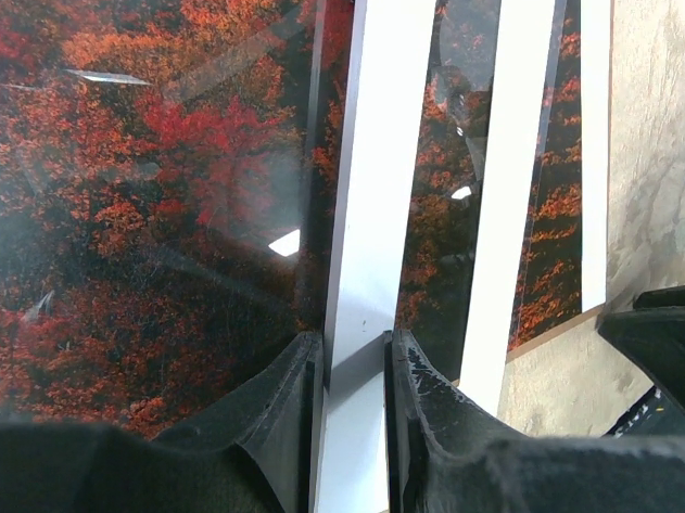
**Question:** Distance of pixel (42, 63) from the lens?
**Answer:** 10.9 cm

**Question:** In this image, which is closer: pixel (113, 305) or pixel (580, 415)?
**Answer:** Pixel (113, 305)

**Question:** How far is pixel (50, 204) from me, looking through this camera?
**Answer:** 11.6 cm

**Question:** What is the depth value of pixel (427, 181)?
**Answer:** 16.2 cm

